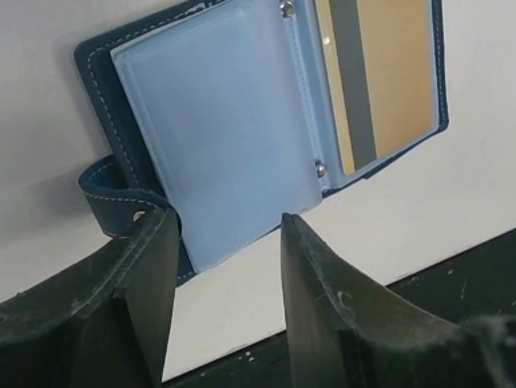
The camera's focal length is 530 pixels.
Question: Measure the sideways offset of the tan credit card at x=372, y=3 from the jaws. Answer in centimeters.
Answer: 5 cm to the right

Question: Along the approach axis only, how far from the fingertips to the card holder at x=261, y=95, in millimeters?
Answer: 60 mm

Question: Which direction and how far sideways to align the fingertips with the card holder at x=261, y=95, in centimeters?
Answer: 1 cm to the right

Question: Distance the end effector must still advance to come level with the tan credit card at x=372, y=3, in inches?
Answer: 4 in

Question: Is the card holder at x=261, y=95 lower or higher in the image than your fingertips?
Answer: higher

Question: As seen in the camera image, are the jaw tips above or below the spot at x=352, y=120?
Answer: below

